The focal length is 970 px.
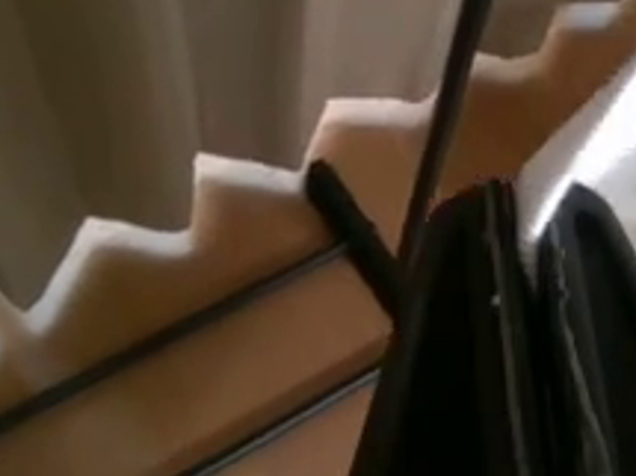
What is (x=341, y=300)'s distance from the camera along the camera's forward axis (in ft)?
3.974

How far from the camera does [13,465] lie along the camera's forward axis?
3.604 feet

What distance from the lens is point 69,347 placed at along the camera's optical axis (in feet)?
3.817

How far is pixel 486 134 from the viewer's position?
4.385ft

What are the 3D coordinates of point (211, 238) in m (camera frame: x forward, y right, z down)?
(1.243, -0.129, 0.000)

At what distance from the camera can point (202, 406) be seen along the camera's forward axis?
1.140 metres

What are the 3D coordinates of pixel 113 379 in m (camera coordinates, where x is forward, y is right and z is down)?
(1.154, -0.232, 0.165)

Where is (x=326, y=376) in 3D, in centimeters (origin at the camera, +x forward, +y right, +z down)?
(116.2, 1.5, 16.7)

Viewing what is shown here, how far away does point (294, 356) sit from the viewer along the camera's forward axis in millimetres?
1176

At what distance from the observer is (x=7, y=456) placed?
1.102m

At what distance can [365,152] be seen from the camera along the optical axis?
130.9 centimetres

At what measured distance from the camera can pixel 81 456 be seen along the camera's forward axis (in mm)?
1105
